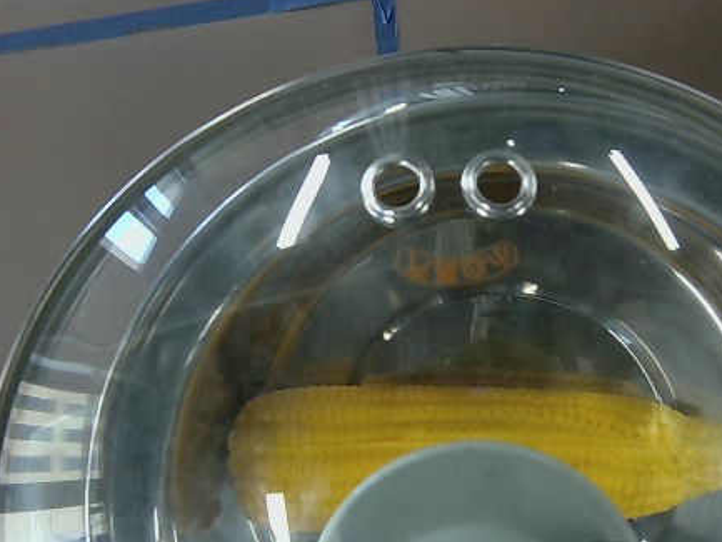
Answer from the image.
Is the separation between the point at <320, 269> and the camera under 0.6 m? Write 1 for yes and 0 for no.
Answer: 1
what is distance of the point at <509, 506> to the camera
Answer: I'd estimate 0.158 m.
